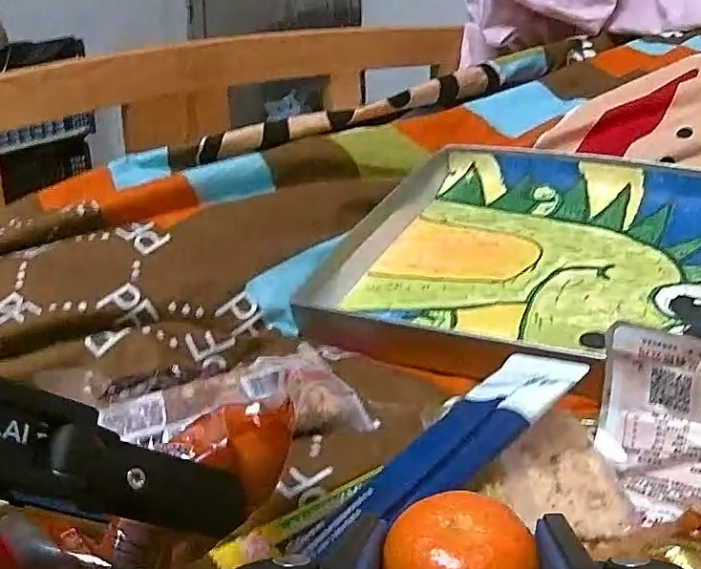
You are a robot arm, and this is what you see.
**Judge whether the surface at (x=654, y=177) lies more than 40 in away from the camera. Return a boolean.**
false

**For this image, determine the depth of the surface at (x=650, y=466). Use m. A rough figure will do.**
about 0.29 m

